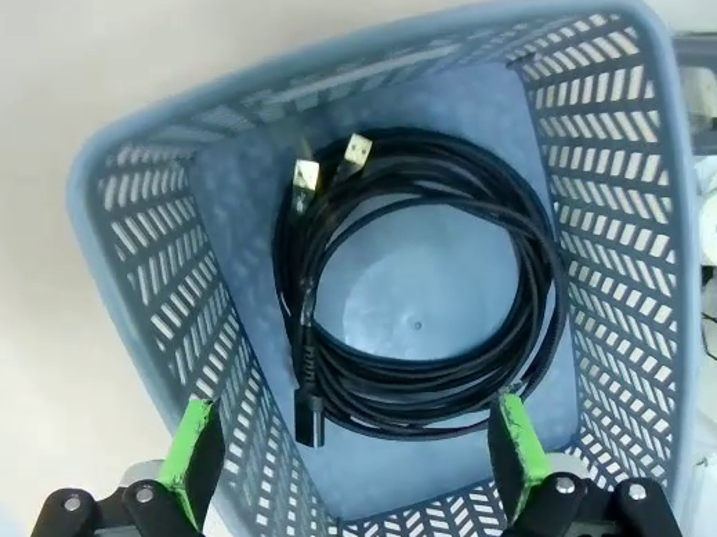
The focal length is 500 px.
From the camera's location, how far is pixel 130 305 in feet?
0.52

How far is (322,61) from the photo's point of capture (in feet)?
0.48

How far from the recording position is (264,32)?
9.82 inches

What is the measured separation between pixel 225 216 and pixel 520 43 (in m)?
0.18

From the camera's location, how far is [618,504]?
0.08m

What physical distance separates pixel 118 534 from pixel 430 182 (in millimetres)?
228

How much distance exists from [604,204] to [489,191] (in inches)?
2.66

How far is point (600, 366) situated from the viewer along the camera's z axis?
0.28m

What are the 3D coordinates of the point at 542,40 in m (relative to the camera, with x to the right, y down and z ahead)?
(0.086, -0.106, 0.206)

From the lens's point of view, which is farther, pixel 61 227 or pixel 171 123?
pixel 61 227

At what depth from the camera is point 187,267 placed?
0.23m

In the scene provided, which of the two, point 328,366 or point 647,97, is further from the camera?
point 328,366

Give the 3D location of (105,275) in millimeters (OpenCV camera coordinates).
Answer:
(-84, 2, 152)

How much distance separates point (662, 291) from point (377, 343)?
0.553 ft

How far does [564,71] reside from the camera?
22.1cm

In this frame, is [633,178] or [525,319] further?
[525,319]

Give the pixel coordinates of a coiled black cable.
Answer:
(420, 296)

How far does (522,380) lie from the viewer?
31.4cm
